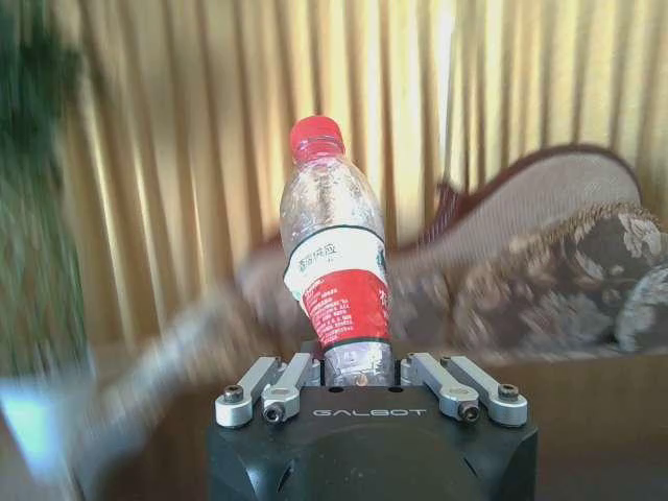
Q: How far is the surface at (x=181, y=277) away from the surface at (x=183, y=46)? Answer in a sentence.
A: I get 1.16 metres.
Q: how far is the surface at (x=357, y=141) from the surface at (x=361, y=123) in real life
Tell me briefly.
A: Roughly 0.09 metres.
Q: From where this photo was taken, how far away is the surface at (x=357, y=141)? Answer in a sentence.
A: It's 2.09 metres away.
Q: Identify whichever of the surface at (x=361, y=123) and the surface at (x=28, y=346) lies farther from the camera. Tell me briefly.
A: Farther: the surface at (x=361, y=123)
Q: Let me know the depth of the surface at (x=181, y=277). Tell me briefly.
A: 2.22 metres from the camera.
